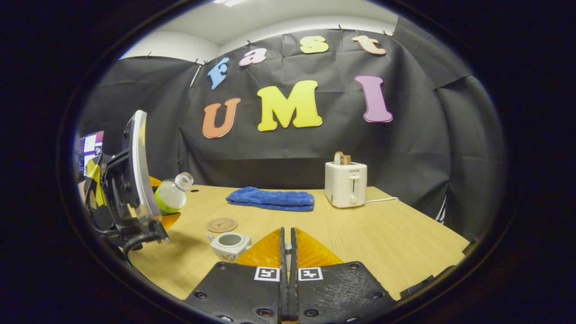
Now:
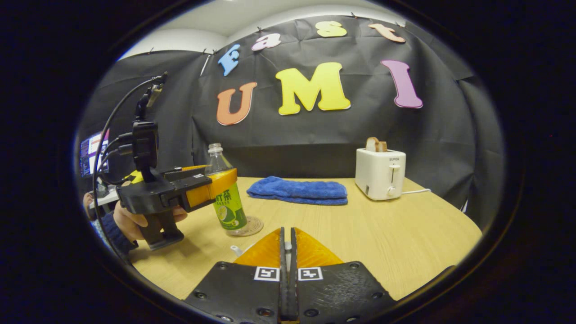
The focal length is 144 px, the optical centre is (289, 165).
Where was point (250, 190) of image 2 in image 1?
[229, 198]
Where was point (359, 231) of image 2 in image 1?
[317, 232]
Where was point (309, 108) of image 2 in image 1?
[285, 125]
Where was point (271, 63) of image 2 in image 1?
[254, 79]
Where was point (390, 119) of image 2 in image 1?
[359, 134]
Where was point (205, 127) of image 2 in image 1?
[191, 139]
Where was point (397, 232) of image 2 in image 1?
[353, 234]
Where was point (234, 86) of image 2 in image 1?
[220, 100]
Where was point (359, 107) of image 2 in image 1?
[330, 123]
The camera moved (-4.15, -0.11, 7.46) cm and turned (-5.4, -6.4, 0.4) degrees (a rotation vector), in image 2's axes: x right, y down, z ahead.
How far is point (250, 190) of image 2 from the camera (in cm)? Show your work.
Same point in image 1: (229, 198)
Lens distortion: too large to triangulate
Depth ≈ 49.4 cm
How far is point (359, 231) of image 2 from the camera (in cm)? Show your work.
Same point in image 1: (317, 232)
Lens distortion: too large to triangulate
Depth ≈ 25.7 cm
